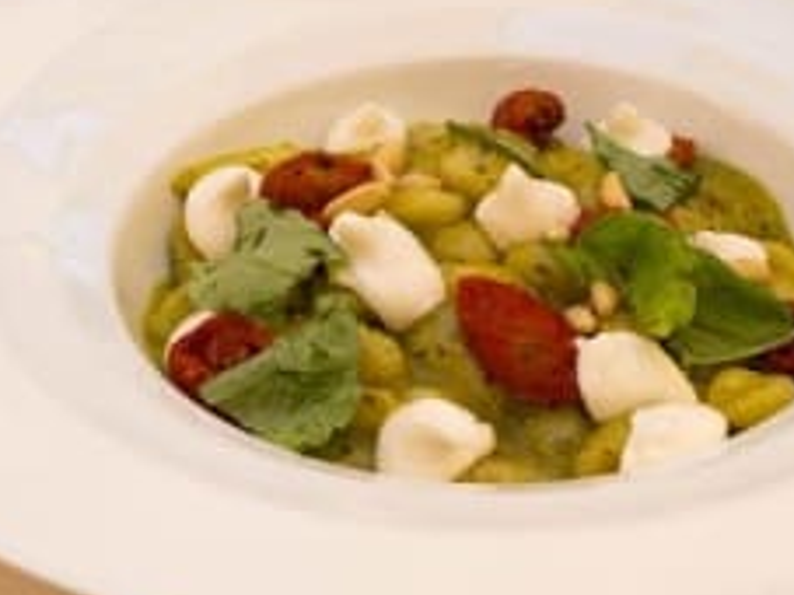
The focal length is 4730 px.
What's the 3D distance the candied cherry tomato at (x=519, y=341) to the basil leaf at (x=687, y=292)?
Roughly 3.5 centimetres
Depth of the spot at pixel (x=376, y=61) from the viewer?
Roughly 99.4 centimetres
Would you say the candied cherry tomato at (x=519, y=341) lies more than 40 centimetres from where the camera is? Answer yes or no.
Yes
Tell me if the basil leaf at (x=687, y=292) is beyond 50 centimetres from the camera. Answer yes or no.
Yes
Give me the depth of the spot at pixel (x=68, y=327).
Roughly 89.8 centimetres
